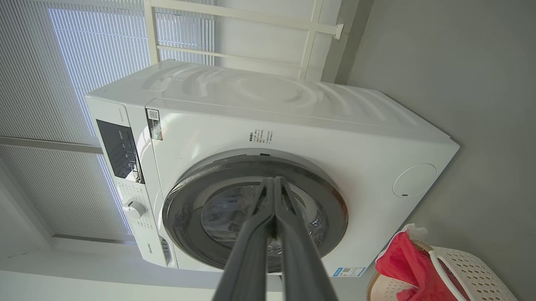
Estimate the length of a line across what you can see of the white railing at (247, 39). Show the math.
Physical span: about 80.4 cm
Edges: (148, 39), (314, 39)
Span in pixels = 314 - 148 = 166 px
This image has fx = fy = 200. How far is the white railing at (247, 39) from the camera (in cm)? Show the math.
Distance = focal length * physical span / span in pixels = 200 * 80.4 / 166 = 96.9 cm
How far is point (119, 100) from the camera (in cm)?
39.6
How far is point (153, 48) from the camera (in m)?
1.01
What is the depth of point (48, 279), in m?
1.49
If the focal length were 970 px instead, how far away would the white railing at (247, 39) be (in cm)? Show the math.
Distance = focal length * physical span / span in pixels = 970 * 80.4 / 166 = 469.8 cm
